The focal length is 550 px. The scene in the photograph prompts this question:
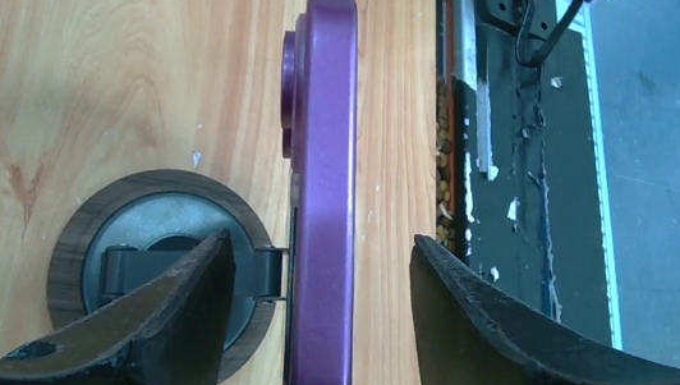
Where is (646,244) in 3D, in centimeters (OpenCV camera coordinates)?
(22.0, 3.8, 40.2)

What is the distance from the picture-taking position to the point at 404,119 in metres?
0.317

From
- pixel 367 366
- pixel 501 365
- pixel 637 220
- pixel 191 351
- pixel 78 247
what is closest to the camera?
pixel 501 365

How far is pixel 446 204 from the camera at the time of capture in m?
0.331

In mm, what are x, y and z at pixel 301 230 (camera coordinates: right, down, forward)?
(-5, 5, 73)

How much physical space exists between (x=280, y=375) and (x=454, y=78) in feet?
0.687

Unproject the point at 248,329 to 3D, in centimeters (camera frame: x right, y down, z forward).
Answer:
(-3.9, 5.8, 23.7)

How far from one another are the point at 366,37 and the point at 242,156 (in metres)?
0.110

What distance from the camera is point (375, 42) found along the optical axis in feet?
1.048

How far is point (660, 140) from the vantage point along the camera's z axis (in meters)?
0.444

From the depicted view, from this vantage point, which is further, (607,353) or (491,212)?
(491,212)

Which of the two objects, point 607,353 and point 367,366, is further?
point 367,366

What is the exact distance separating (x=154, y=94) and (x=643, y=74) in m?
0.395

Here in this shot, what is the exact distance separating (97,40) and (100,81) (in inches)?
0.77

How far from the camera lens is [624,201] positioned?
401 millimetres

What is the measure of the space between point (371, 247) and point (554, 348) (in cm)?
20.8

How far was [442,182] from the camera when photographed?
0.333 m

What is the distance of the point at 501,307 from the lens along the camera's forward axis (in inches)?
3.85

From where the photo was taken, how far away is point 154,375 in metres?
0.073

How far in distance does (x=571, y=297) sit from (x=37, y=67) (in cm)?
32.0

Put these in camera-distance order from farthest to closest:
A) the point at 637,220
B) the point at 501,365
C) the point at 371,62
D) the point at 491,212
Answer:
the point at 637,220, the point at 491,212, the point at 371,62, the point at 501,365

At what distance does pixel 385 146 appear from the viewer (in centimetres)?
30.6

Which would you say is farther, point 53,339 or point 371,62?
point 371,62
